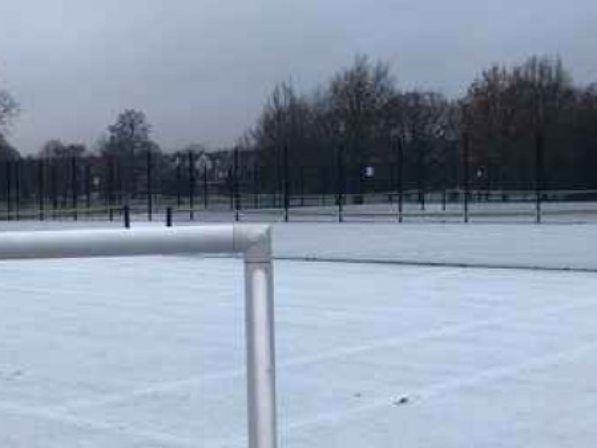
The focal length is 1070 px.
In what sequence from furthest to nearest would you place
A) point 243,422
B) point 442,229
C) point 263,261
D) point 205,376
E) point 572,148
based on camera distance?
point 572,148
point 442,229
point 205,376
point 243,422
point 263,261

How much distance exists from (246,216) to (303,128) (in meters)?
29.3

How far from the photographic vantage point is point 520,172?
1719 inches

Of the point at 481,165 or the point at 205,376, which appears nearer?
the point at 205,376

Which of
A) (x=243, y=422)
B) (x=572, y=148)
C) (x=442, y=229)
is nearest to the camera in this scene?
(x=243, y=422)

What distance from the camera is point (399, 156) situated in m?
37.0

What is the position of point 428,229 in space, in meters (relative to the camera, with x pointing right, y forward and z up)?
(3.06, 26.12, -0.13)

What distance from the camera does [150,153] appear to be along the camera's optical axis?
40.1 m

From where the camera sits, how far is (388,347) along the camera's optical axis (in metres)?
9.84

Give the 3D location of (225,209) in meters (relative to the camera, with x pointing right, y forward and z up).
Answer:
(-2.59, 37.68, 0.52)

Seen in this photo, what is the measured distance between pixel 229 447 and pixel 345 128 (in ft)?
190

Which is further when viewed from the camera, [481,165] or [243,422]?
[481,165]

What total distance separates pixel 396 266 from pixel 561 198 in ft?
64.3

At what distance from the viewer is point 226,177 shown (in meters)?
42.4

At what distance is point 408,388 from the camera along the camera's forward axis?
789 centimetres

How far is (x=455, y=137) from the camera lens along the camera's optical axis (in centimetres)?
5712

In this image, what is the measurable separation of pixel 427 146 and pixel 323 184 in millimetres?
5161

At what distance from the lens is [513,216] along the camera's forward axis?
3285 cm

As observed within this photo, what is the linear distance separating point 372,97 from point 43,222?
1386 inches

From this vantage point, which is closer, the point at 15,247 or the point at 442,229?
the point at 15,247

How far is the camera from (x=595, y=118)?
1793 inches

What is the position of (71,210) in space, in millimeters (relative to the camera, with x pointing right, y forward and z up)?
(-9298, 43047, 553)

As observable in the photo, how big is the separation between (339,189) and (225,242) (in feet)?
103
